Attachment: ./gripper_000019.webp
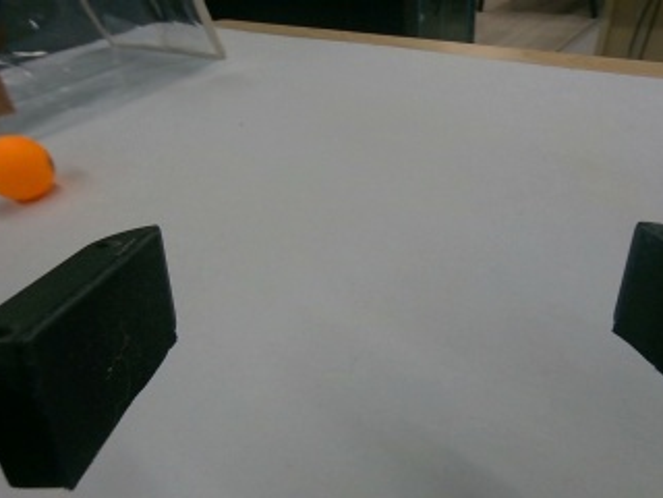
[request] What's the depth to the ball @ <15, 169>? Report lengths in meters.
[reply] 0.287m.
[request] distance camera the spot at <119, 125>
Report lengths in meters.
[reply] 0.393m.
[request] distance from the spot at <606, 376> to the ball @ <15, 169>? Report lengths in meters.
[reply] 0.332m.
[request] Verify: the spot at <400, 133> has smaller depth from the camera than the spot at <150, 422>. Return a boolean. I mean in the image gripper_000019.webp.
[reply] False
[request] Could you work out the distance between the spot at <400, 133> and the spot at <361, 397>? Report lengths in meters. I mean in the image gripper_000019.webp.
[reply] 0.202m.
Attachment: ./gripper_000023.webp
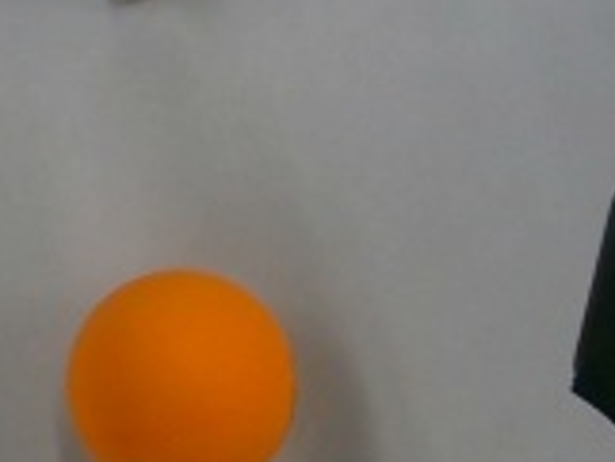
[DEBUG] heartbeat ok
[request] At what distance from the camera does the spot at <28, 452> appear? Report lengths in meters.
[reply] 0.157m.
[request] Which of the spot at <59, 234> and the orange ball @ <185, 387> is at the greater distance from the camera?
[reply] The spot at <59, 234>.
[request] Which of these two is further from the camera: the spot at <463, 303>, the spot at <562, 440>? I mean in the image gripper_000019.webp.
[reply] The spot at <463, 303>.
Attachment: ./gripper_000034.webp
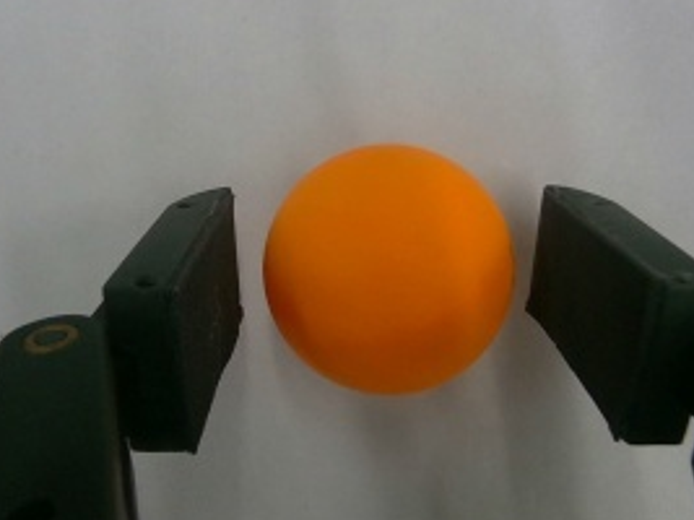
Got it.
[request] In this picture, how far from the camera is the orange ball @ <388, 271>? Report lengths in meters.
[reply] 0.081m.
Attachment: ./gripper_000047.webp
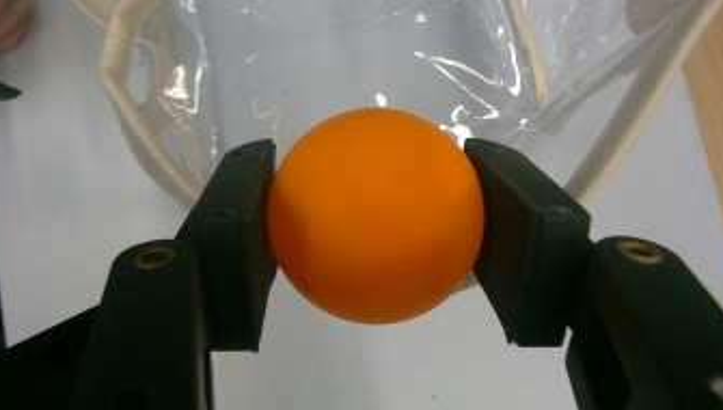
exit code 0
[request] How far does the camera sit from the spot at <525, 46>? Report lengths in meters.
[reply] 0.317m.
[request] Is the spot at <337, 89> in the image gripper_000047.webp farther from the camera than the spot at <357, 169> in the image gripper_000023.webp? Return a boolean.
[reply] True
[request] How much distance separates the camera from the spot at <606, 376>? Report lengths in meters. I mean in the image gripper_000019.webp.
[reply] 0.148m.
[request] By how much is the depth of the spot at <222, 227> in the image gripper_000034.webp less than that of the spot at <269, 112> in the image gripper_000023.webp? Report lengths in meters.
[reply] 0.098m.
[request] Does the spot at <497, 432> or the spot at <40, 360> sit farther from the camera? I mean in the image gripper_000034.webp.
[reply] The spot at <497, 432>.
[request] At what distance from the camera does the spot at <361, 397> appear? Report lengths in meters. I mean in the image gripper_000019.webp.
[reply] 0.159m.
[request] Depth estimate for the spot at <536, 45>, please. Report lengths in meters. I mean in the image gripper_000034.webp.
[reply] 0.111m.
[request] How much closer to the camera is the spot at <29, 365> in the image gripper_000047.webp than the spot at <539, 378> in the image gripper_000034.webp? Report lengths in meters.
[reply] 0.050m.
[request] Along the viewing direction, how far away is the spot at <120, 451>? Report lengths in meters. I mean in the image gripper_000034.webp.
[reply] 0.057m.
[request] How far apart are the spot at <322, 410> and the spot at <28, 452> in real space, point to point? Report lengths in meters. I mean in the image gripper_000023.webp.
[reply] 0.059m.
